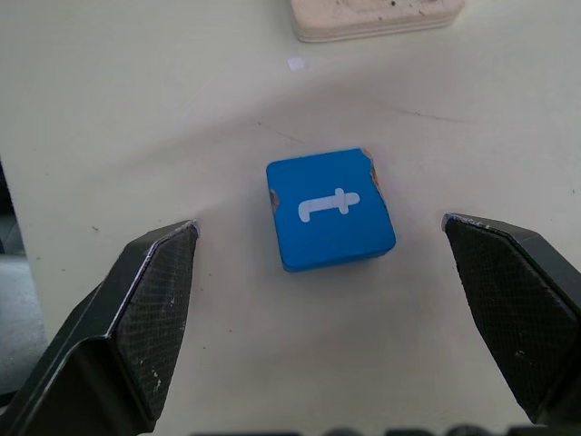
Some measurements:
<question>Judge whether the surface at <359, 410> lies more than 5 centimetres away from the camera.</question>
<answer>yes</answer>
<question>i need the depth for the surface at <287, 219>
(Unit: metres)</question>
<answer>0.096</answer>
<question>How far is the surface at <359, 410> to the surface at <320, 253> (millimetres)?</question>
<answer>42</answer>
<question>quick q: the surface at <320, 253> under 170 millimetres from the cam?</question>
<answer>yes</answer>
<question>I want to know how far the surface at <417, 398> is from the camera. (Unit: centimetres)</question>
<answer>8.9</answer>
